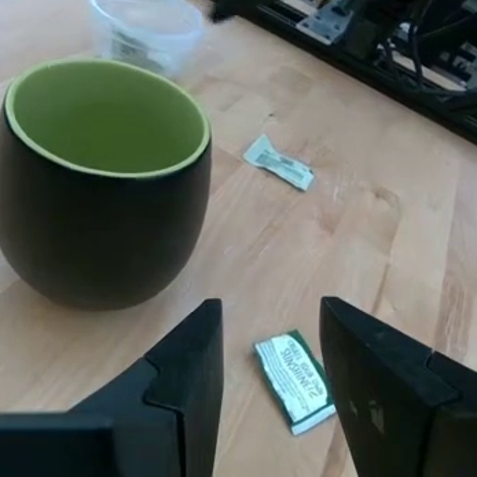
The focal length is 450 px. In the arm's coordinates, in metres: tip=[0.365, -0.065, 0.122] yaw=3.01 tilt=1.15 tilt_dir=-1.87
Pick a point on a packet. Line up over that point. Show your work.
Packet: at (296, 381)
Spot straight below the gripper: (147, 467)
Offset right in the picture ≈ 0.077 m
Offset up in the picture ≈ 0.052 m
Picture right, in the arm's axes = (cos(yaw), sin(yaw)) = (cos(3.01), sin(3.01)) = (-0.991, 0.131)
Picture up, in the arm's axes = (-sin(yaw), cos(yaw)) = (-0.131, -0.991)
Move = offset right * picture right + offset up * picture up = 0.077 * (-0.991, 0.131) + 0.052 * (-0.131, -0.991) = (-0.083, -0.041) m
New position = tip + move = (0.365, -0.065) + (-0.083, -0.041) = (0.282, -0.106) m
Distance to move = sqrt((-0.083)^2 + (-0.041)^2) = 0.093 m
Lined up to begin with (within 0.02 m)? 0.093 >= 0.02, so no
